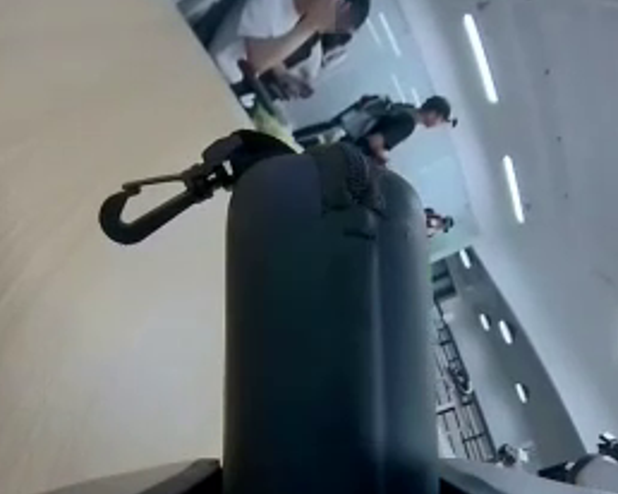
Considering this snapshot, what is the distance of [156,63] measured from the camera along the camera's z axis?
481 mm

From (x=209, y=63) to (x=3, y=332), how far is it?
69.1 cm

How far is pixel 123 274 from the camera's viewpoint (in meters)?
0.27

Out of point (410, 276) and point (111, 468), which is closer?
point (410, 276)

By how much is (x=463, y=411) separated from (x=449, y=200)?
3232mm

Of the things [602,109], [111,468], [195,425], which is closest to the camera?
[111,468]

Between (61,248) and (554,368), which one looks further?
(554,368)

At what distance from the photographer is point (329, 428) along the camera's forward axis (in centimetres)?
7.7

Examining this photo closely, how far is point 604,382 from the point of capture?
346.6cm

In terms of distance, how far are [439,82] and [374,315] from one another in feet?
18.47

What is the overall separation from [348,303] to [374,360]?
0.01 metres

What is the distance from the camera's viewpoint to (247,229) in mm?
95

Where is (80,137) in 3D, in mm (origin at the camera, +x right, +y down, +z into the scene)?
(-196, -97, 281)

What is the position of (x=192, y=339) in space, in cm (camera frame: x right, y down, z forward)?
(-10.4, 8.1, 30.8)

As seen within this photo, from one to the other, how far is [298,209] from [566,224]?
227.17 inches

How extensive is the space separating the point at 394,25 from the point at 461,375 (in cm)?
480.1

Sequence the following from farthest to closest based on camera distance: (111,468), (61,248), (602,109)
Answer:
(602,109), (61,248), (111,468)

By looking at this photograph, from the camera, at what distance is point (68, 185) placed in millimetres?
248

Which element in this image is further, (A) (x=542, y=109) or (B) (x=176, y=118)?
(A) (x=542, y=109)

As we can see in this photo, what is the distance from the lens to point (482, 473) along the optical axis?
8.0 centimetres

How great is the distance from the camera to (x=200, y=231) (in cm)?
40.3

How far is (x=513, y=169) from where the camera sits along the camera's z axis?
4981mm

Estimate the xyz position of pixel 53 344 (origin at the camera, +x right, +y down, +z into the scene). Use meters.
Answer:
(-0.152, 0.055, 0.185)
